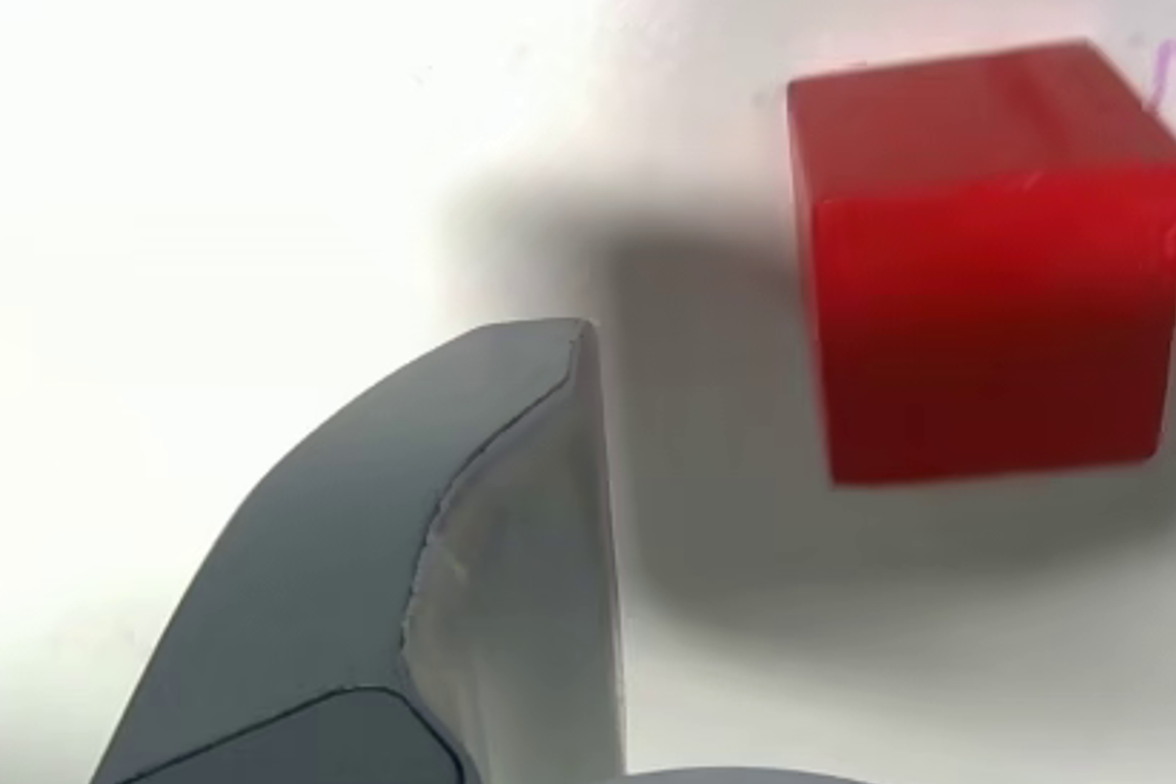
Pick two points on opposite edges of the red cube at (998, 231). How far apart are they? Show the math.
Real size ≈ 5.4 cm
Edge pixels: (982, 54), (1021, 470)
Size in the image = √((1021 − 982)² + (470 − 54)²) = 418 px
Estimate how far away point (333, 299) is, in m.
0.18
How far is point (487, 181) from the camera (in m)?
0.16
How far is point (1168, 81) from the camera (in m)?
0.15
